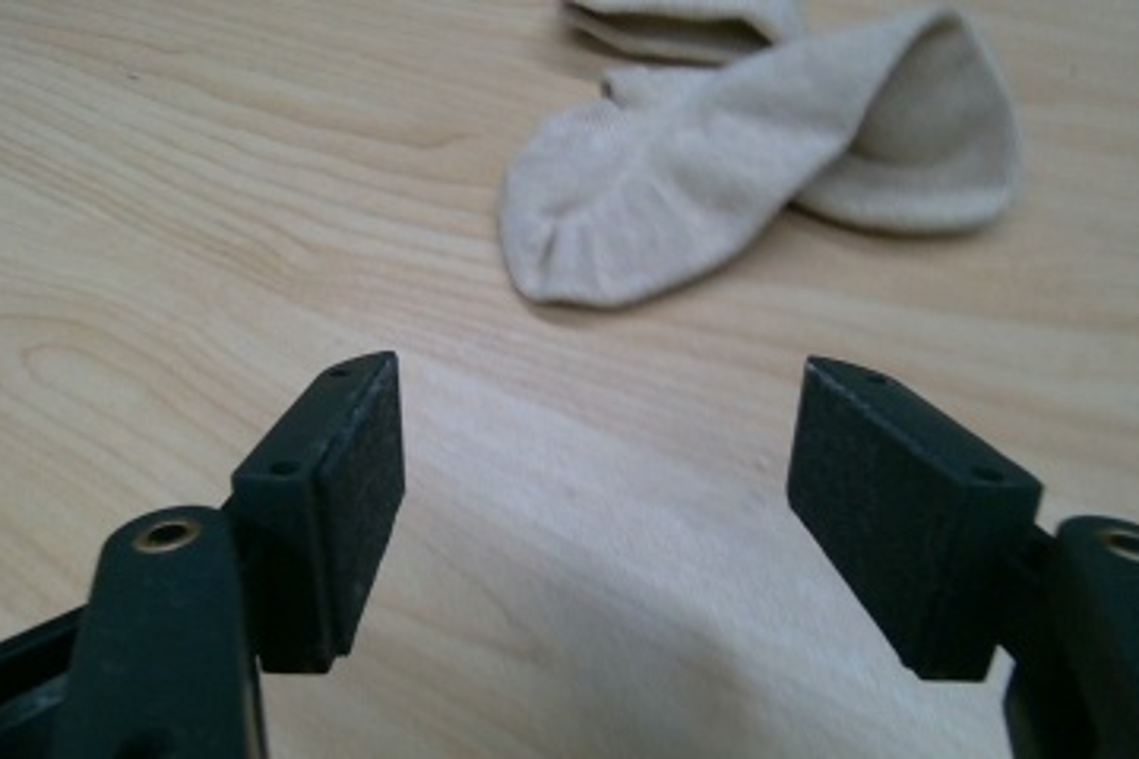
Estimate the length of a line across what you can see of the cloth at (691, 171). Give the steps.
Actual size ≈ 14.0 cm
Opposite edges: (501, 214), (1008, 101)
Apparent size = √((1008 − 501)² + (214 − 101)²) = 519 px
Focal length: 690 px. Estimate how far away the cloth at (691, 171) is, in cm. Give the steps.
Distance = focal length × actual size ÷ apparent size = 690 × 14.0 ÷ 519 = 18.6 cm
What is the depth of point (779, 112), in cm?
18.3
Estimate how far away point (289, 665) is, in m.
0.07
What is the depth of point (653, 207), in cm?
18.9
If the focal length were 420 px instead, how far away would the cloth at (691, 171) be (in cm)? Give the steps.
Distance = focal length × actual size ÷ apparent size = 420 × 14.0 ÷ 519 = 11.3 cm
